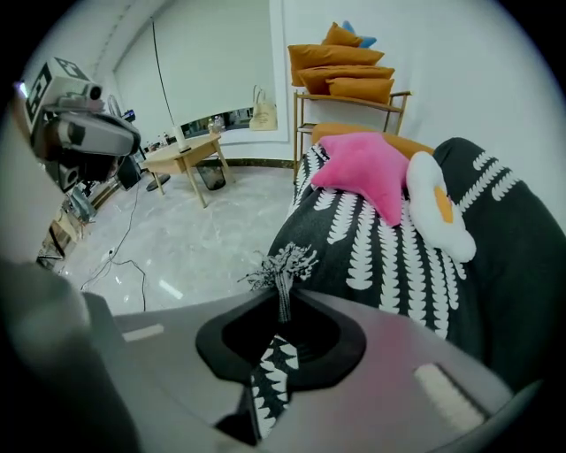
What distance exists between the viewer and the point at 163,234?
2.576ft

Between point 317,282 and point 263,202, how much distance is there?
0.832 metres

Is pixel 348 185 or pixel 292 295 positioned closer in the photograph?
pixel 292 295

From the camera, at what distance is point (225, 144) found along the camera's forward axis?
4.196ft

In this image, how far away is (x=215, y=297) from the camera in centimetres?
52.2

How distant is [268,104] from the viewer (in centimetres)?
94.1

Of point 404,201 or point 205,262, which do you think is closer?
point 404,201

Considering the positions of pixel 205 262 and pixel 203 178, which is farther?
pixel 203 178

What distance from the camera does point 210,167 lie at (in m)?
1.045

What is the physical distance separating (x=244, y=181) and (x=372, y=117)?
121.4cm

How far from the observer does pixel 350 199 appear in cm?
34.6

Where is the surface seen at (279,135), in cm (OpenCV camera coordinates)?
(-6.9, -78.9, 109.4)

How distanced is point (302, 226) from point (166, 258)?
34.68 inches

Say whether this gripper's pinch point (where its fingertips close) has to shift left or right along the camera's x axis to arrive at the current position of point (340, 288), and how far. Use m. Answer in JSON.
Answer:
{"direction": "right", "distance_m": 0.096}

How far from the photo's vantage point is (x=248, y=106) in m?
1.045

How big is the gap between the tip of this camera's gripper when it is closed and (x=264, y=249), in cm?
60.3

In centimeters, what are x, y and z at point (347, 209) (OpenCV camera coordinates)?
(15.4, -3.2, 32.0)

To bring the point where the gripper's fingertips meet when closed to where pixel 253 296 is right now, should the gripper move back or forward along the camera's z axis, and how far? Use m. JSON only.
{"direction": "back", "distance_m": 0.022}

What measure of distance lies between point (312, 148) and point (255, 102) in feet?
3.301

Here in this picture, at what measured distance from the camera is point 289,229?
316 millimetres

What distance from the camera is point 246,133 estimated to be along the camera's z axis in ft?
3.863

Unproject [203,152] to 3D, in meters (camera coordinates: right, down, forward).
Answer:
(-0.605, -0.508, 0.820)

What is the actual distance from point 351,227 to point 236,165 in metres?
1.542

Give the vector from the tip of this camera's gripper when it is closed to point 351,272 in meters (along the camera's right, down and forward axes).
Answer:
(0.120, 0.034, 0.104)

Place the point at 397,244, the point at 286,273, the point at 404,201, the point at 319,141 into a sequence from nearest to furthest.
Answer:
1. the point at 286,273
2. the point at 397,244
3. the point at 404,201
4. the point at 319,141

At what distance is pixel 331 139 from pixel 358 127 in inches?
6.43

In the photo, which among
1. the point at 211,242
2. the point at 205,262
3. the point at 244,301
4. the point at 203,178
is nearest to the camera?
the point at 244,301
